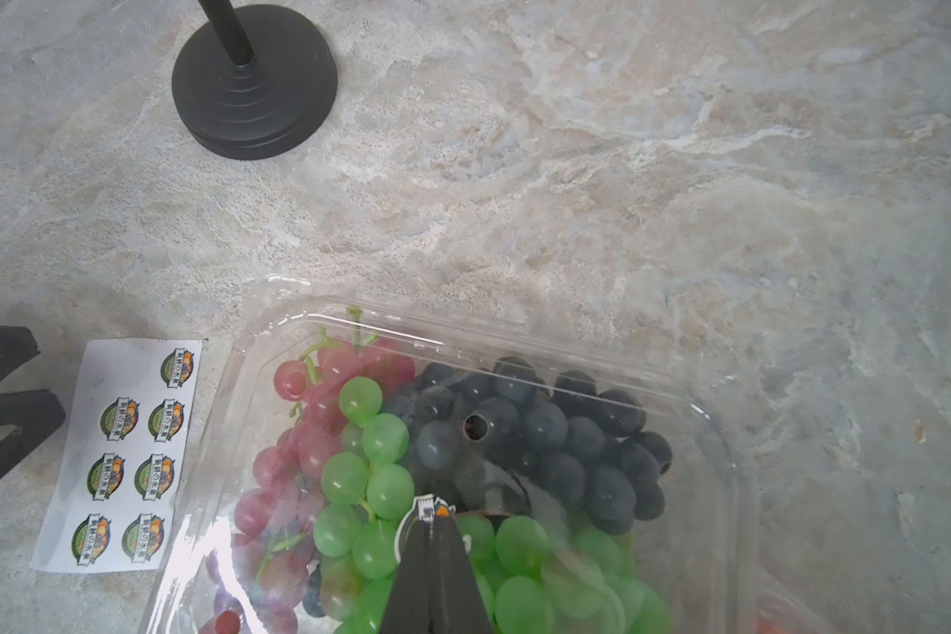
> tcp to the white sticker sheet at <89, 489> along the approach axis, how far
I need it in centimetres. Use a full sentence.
The axial distance from the jaws to the white sticker sheet at <89, 489> is 8.7 cm.
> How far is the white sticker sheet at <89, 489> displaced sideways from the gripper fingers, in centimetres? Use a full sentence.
The lateral move that lines the hand up with the white sticker sheet at <89, 489> is 19.7 cm left.
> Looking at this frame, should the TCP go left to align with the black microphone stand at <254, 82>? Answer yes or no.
yes
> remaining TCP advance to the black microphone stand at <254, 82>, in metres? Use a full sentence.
Counting only the direction the gripper points, the black microphone stand at <254, 82> is ahead of the jaw tips by 0.232 m.
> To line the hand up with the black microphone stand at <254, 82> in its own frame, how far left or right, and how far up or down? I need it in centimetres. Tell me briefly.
It's 12.2 cm left and 11.3 cm up.
